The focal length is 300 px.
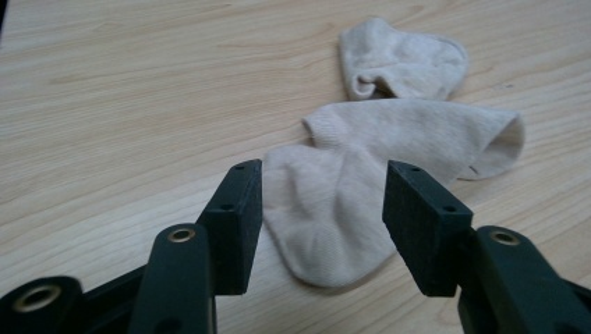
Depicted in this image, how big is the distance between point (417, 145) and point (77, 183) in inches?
7.31

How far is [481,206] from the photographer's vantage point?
164mm

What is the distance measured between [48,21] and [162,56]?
0.360ft

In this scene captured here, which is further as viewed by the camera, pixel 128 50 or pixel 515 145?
pixel 128 50

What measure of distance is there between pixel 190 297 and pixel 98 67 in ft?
0.748

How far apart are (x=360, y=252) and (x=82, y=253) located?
0.432ft

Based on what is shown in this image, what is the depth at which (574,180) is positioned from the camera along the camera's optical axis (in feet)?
0.573

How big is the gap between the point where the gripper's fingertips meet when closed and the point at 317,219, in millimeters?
41

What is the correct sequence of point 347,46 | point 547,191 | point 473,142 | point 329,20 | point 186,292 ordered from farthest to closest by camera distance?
point 329,20 > point 347,46 > point 547,191 > point 473,142 > point 186,292

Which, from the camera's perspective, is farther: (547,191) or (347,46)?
(347,46)

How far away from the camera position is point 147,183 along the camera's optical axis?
16.6 centimetres

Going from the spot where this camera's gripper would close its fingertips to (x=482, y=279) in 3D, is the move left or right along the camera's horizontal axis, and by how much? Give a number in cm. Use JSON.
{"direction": "right", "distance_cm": 2.8}

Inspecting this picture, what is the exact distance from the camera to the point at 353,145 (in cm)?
17.8

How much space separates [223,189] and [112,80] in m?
0.181

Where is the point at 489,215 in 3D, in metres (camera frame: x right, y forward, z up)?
(0.104, 0.161, -0.026)

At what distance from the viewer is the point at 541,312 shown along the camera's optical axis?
47 millimetres

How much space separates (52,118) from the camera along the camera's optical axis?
0.189 m

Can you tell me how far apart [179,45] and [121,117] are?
0.079 metres

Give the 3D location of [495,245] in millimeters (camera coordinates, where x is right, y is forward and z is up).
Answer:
(42, 63, -16)

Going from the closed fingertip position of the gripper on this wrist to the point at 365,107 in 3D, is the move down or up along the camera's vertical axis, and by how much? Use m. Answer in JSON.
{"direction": "up", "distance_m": 0.042}

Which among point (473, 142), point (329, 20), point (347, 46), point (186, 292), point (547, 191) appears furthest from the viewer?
point (329, 20)

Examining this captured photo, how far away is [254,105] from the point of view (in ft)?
0.659

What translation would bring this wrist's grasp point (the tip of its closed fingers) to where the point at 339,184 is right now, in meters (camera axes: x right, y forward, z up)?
(0.014, 0.052, -0.002)

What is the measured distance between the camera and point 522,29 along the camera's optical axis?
10.31 inches

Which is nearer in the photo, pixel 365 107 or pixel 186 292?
pixel 186 292

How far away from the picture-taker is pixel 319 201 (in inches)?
6.24

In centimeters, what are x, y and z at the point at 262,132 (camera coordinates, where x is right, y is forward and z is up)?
(-2.0, 18.8, 2.1)
